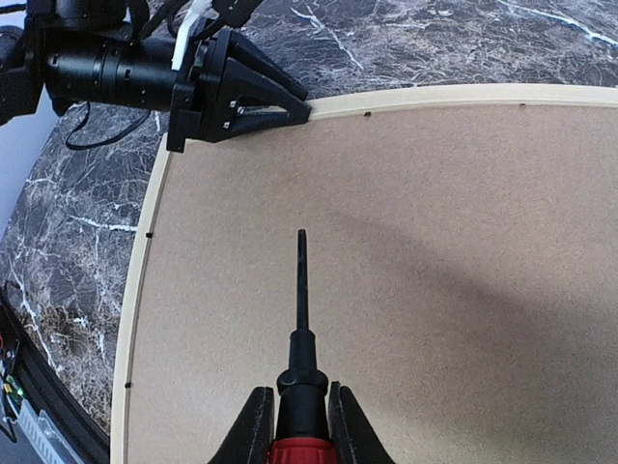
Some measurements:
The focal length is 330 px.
The screwdriver at (301, 320) appears at a camera distance of 118 mm.
Along the camera's viewing axis, the spot at (390, 270) is 205 mm out.
Measured from the camera, the spot at (163, 229) is 291 mm away.
